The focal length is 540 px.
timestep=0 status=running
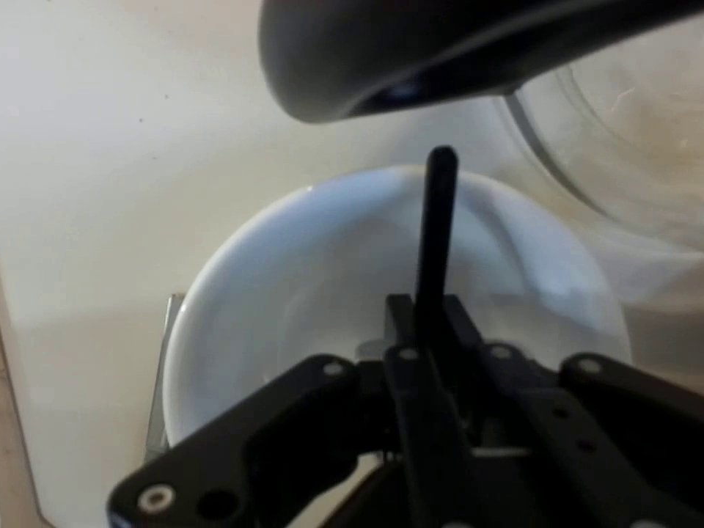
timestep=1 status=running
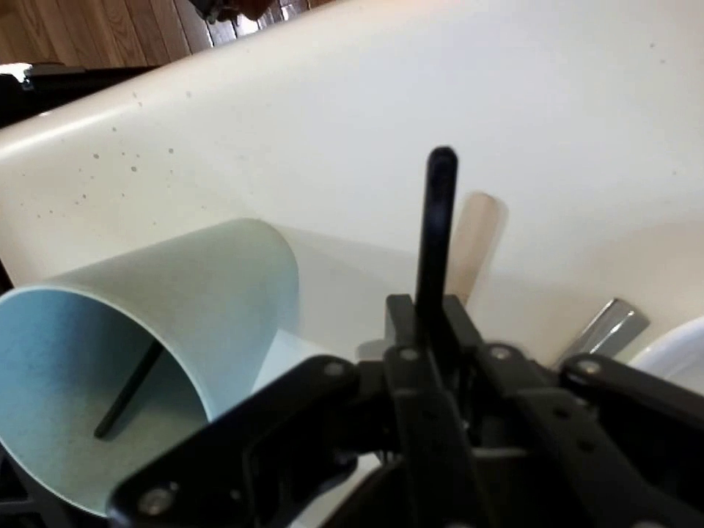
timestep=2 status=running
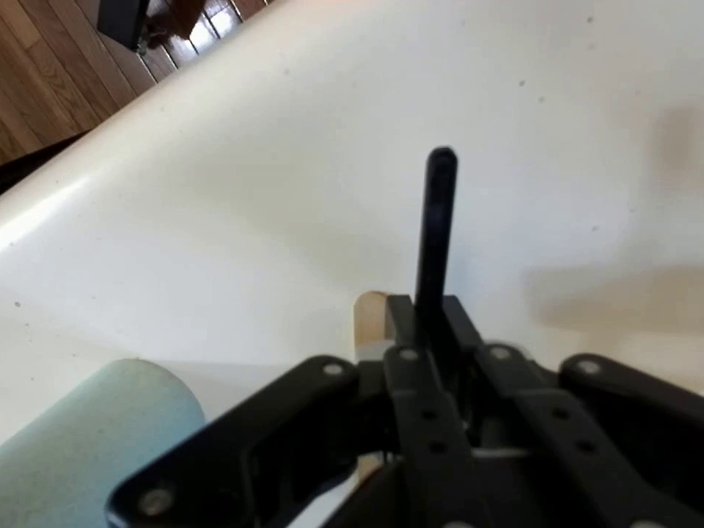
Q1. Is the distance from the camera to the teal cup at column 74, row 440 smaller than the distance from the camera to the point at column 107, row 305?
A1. Yes.

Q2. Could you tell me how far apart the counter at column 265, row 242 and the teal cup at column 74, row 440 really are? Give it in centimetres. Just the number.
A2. 9.5

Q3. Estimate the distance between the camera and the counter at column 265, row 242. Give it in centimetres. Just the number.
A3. 18.9

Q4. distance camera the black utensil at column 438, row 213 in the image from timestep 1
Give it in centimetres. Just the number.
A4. 14.6

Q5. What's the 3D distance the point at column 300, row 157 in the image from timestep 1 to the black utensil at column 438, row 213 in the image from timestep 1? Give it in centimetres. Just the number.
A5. 12.3

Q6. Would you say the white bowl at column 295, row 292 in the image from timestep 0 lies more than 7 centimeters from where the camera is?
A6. Yes.

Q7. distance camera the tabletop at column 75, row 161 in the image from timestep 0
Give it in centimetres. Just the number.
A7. 16.6

